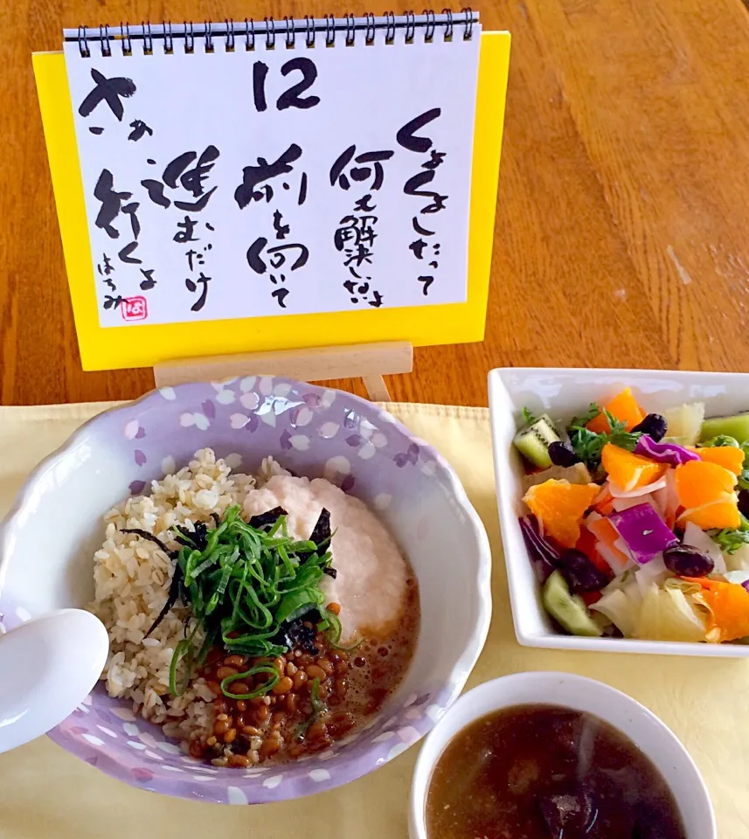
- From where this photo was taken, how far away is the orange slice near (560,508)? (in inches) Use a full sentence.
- The scene depth at the orange slice near (560,508) is 26.0 inches.
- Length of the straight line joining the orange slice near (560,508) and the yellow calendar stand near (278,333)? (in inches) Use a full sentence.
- In the real scene, the orange slice near (560,508) and the yellow calendar stand near (278,333) are separated by 6.4 inches, point to point.
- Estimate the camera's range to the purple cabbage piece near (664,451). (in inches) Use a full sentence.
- The scene depth at the purple cabbage piece near (664,451) is 26.4 inches.
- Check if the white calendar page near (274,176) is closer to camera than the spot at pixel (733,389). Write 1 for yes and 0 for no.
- 1
